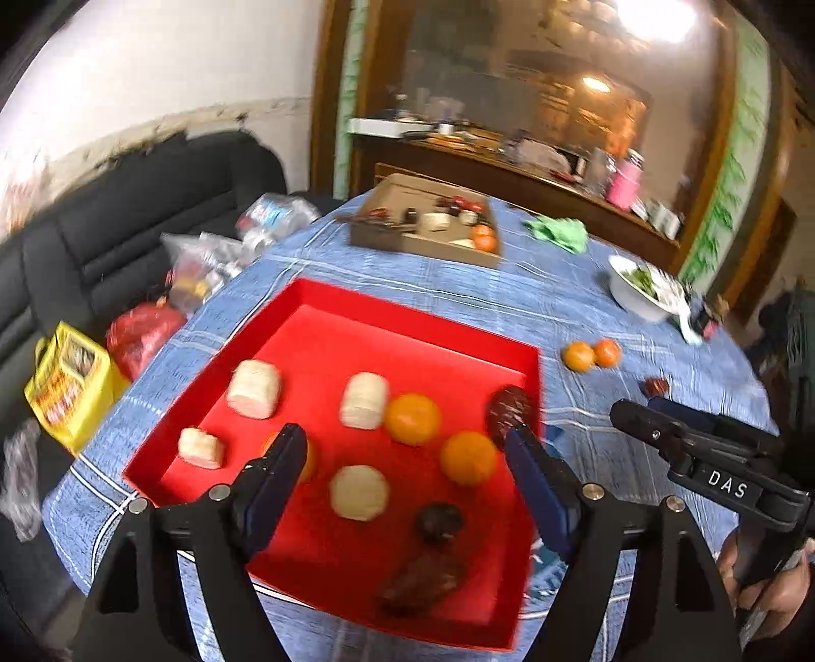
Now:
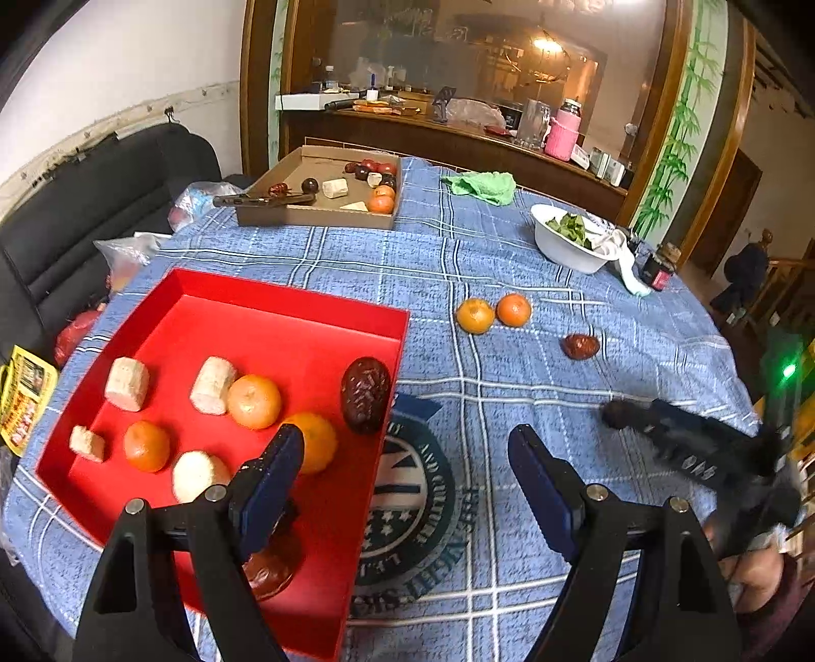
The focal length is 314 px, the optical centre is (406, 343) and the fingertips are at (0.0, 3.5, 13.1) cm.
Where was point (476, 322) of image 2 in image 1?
[581, 362]
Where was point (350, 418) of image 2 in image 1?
[502, 439]
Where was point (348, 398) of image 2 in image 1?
[499, 421]
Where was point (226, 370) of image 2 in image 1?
[385, 386]
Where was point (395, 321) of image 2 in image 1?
[526, 356]
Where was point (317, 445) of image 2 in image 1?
[488, 460]
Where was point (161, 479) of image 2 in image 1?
[311, 493]
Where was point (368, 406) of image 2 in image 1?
[519, 429]
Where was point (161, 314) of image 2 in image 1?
[280, 321]
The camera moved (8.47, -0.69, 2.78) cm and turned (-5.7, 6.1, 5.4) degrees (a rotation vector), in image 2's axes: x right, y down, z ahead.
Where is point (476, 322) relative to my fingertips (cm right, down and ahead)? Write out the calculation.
In image 1: (581, 362)
Lens distortion: too large to triangulate
Estimated depth ≈ 26.8 cm
Right of the camera = (x - centre x) × depth / focal length = (476 - 406) × 26.8 / 314 = 6.0 cm
Down from the camera = (y - centre y) × depth / focal length = (322 - 343) × 26.8 / 314 = -1.8 cm
From the fingertips = (right, down, depth) - fingertips = (6.0, -1.8, 26.8) - (0.0, 3.5, 13.1) = (6.0, -5.3, 13.7) cm
Between the fingers? no
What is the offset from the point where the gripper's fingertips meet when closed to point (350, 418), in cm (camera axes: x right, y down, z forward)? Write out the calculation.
In image 1: (502, 439)
Lens distortion: too large to triangulate
Estimated depth ≈ 18.9 cm
Right of the camera ≈ -3.5 cm
Down from the camera ≈ 4.7 cm
From the fingertips = (right, down, depth) - fingertips = (-3.5, 4.7, 18.9) - (0.0, 3.5, 13.1) = (-3.5, 1.2, 5.8) cm
Between the fingers? no
